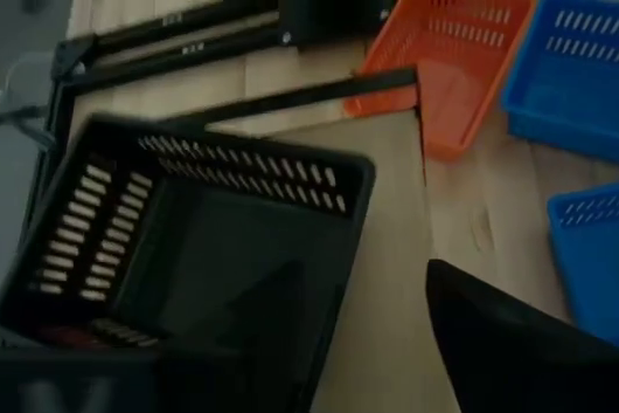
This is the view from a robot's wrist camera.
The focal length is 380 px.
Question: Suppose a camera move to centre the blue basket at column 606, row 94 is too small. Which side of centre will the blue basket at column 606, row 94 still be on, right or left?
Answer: right

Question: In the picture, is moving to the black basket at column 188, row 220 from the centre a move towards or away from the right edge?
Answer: away from

